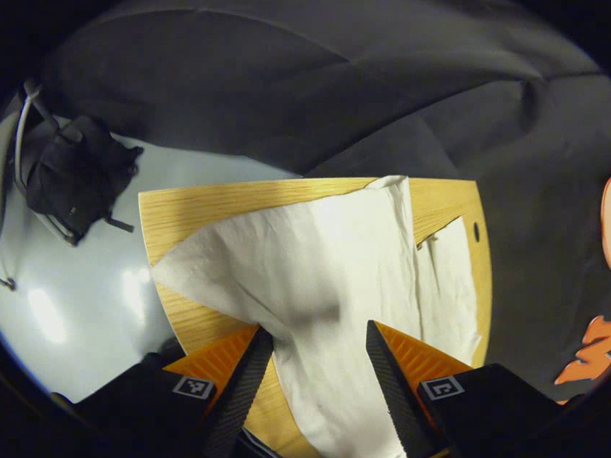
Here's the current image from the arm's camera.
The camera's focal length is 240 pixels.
1. Depth estimate for the spot at (x=362, y=330), please. Use cm.
18.8 cm
2. what's the real distance the spot at (x=362, y=330) to the spot at (x=173, y=227)
Use cm.
18.0 cm
3. Find out if the spot at (x=437, y=117) is farther than 24 cm from the camera
Answer yes or no.
yes
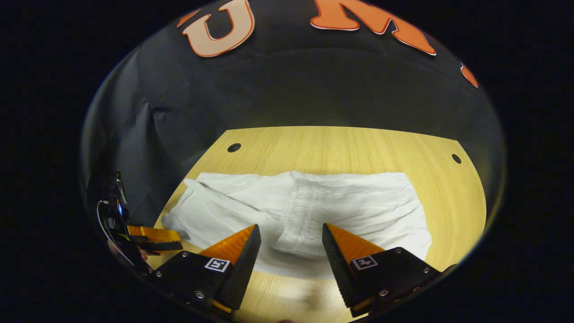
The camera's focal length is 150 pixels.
4. Depth estimate for the spot at (x=215, y=93), please. Use cm.
46.2 cm
5. what's the real distance the spot at (x=232, y=73) to the spot at (x=300, y=79)
Use cm.
24.0 cm
6. Find out if the spot at (x=379, y=214) is farther than 40 cm from the camera
Answer yes or no.
no
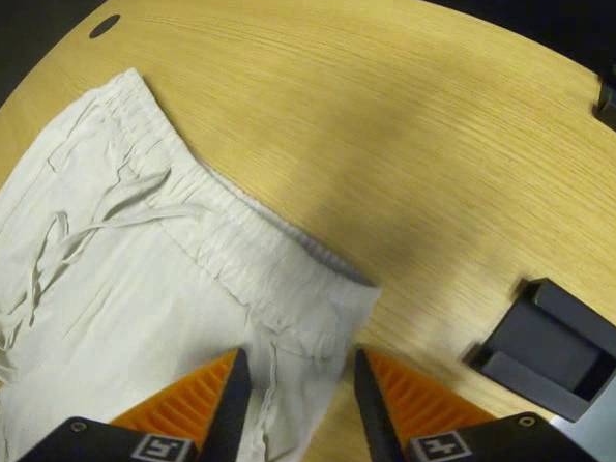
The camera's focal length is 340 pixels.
7. Depth estimate for the spot at (x=433, y=246), please. Use cm.
15.6 cm
8. what's the real distance the spot at (x=165, y=378) to the spot at (x=482, y=358)
Use cm.
15.7 cm
9. Find out if the spot at (x=165, y=378) is farther than 6 cm from the camera
Answer yes or no.
yes
